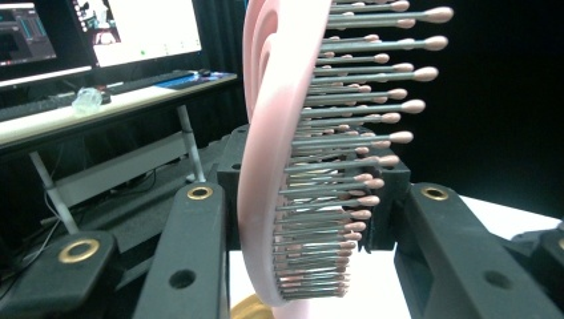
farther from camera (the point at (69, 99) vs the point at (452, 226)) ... the point at (69, 99)
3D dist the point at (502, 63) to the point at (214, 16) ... 6.5 feet
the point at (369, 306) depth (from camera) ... 1.1 feet
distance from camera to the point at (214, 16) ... 7.2 feet
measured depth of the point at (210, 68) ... 7.4 feet
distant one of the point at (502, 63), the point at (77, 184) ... the point at (77, 184)
